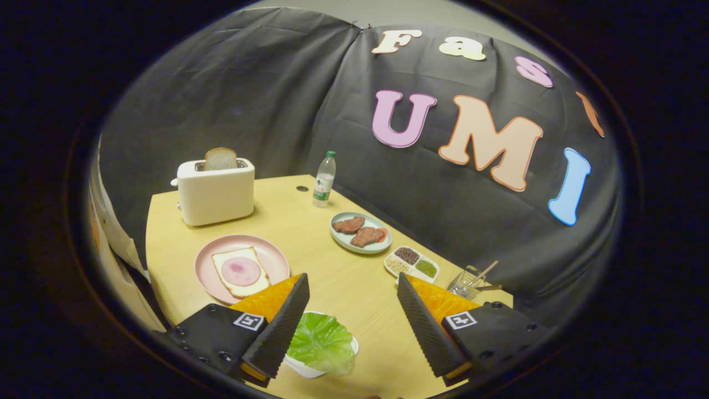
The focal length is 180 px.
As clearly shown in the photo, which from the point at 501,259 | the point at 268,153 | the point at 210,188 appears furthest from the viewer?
the point at 268,153

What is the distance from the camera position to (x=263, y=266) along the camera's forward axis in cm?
34.5

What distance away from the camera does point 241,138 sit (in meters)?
0.671

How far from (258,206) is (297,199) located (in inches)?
6.50

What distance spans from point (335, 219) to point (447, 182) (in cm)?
42.7

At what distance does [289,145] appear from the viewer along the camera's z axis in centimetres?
88.7

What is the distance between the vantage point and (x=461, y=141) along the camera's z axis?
1.755 ft

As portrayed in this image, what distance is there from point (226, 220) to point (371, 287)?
1.458 ft

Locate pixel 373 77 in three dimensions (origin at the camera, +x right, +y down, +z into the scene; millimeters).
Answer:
(69, -728, 674)

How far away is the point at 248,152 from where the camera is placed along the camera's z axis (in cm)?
73.7

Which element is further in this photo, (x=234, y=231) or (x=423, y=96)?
(x=423, y=96)

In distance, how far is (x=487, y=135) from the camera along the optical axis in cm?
46.6

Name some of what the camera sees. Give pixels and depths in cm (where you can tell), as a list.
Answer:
- pale wooden table [343, 287]: 37.5 cm
- leafy greens [321, 342]
- wire basket [468, 282]
- bread slice [241, 271]: 29.3 cm
- small white tray [302, 368]
- pink plate [271, 260]: 36.5 cm

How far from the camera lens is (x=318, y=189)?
2.050ft

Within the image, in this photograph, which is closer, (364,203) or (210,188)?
(210,188)

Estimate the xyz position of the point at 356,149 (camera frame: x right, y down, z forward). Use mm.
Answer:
(-10, -314, 829)

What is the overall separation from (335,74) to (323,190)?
0.826m

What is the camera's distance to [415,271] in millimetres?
449
